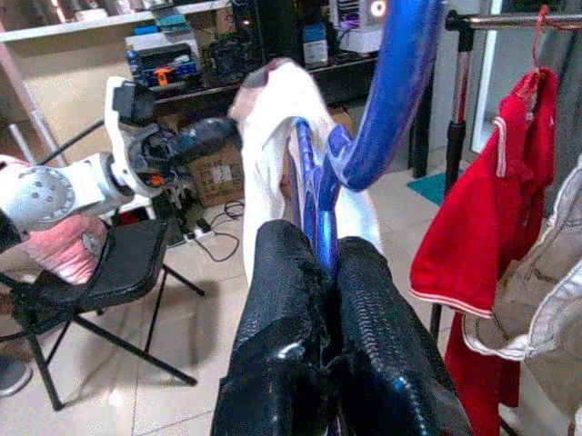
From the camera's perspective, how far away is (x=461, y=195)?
44.4 centimetres

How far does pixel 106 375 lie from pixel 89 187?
3.633 feet

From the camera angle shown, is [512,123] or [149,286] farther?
[149,286]

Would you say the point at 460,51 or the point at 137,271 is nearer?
the point at 460,51

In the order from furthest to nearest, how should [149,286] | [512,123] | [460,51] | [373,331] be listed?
[149,286] > [460,51] > [512,123] > [373,331]

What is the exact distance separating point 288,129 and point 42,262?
1016 millimetres

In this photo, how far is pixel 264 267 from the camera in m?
0.073

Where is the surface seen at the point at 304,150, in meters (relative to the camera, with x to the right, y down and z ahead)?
(0.007, -0.023, 0.137)

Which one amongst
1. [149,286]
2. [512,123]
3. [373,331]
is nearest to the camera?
[373,331]

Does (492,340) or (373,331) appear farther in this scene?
(492,340)

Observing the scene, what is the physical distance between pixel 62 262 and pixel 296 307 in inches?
42.05

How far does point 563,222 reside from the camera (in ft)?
1.554

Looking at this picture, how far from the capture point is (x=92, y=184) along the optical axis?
351mm

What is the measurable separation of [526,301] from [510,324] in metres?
0.043

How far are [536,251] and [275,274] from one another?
54.7cm

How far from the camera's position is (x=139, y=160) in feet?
1.111

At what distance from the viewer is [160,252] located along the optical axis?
1.051 metres

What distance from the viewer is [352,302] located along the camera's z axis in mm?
67

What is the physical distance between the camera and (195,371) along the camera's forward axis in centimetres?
115.4

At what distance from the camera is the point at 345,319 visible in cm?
6.6

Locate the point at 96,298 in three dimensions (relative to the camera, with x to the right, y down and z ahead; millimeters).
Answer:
(-474, 219, 916)

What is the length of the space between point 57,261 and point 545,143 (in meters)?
1.084

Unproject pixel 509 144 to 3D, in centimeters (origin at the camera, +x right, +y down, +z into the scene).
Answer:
(27.5, -8.2, 44.5)
